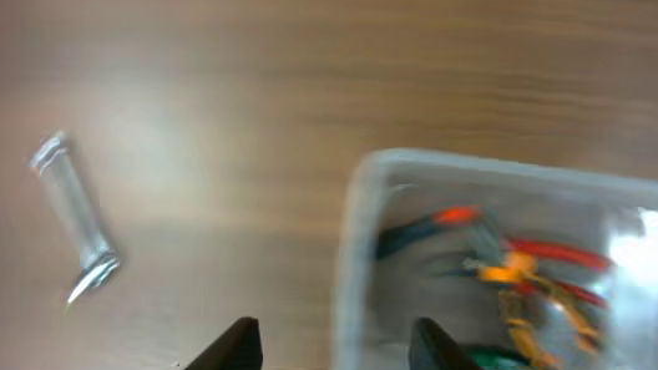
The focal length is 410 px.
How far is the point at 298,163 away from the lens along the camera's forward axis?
0.368m

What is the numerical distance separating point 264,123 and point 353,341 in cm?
21.3

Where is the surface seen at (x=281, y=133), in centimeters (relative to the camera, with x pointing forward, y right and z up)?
(36.9, -4.3, 4.6)

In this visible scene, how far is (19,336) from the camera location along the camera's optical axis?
368 mm

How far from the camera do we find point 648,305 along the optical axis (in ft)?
1.182

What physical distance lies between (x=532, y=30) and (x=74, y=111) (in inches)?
16.78

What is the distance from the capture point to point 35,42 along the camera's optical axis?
1.231 feet

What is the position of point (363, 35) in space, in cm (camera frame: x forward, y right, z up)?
(37.0, 3.1, 13.6)

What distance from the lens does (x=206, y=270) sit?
367 mm

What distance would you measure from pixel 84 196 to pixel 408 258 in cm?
29.9

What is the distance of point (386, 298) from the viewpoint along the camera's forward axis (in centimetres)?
36.3

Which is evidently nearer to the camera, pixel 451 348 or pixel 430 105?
pixel 451 348

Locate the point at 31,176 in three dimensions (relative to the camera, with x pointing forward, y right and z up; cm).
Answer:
(37.2, -27.0, 0.8)

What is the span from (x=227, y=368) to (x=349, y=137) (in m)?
0.311

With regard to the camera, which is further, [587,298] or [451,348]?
[587,298]

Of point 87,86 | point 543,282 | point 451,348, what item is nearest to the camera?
point 451,348

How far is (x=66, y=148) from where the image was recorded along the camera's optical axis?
1.220ft

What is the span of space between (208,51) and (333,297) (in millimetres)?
250

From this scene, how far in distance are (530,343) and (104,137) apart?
0.430m

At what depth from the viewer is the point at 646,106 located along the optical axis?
36.5cm

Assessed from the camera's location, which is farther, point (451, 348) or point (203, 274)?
point (203, 274)

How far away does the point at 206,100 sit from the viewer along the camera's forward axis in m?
0.371

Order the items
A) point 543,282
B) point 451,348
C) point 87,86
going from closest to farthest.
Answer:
1. point 451,348
2. point 543,282
3. point 87,86
